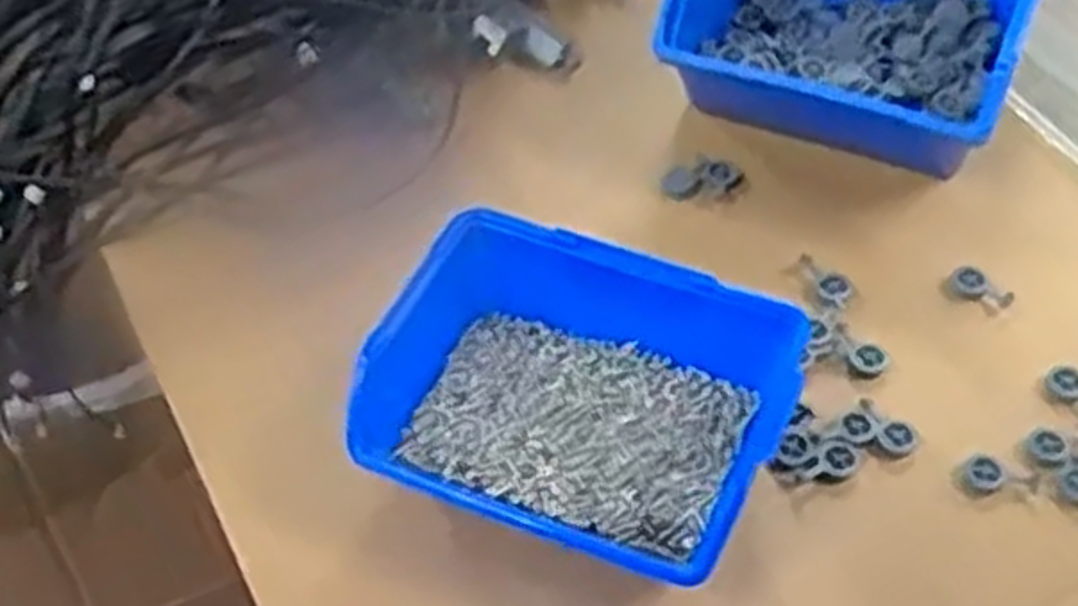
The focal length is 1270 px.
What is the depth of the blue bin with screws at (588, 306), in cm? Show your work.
Opposite edges: (385, 311), (771, 457)
Physical span ≈ 11.6 cm
Apparent span = sqrt((771 - 385)^2 + (457 - 311)^2) = 413 px
Distance from the camera = focal length * physical span / apparent span = 1270 * 11.6 / 413 = 35.7 cm
